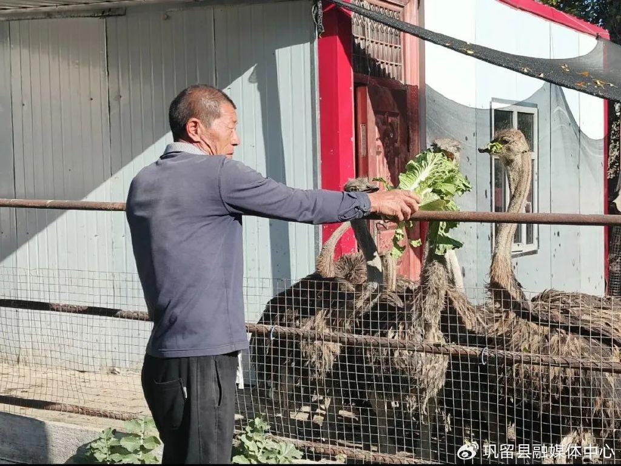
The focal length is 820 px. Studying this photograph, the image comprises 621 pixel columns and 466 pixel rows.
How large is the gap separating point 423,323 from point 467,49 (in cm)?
204

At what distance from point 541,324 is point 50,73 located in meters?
5.10

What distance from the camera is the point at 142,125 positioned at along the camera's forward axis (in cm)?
702

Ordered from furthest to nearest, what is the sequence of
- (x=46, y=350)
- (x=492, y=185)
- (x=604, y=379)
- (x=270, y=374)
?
(x=492, y=185) → (x=46, y=350) → (x=270, y=374) → (x=604, y=379)

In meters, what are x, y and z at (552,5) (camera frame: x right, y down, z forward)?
(4.34, -4.08, 14.76)

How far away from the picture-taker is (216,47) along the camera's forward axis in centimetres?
662

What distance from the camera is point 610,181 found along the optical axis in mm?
12141

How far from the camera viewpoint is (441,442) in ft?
15.3

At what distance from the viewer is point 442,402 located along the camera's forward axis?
4.58m

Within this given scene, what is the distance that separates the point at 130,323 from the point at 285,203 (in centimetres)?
415

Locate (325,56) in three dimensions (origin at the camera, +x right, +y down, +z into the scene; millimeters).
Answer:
(118, -1339, 6254)

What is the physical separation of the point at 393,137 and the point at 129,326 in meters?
2.94

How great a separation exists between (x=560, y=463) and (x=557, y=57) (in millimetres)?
6886

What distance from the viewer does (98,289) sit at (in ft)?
24.1

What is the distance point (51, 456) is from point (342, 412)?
1760 mm

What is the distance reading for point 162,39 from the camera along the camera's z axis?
22.5ft

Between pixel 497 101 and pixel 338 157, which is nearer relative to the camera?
pixel 338 157

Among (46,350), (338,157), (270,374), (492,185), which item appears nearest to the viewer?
(270,374)

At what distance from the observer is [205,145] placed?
335 cm

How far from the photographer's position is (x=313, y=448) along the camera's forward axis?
4.47 meters

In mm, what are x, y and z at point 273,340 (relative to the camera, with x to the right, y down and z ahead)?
(-224, 647, 4949)

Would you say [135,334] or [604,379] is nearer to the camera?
[604,379]
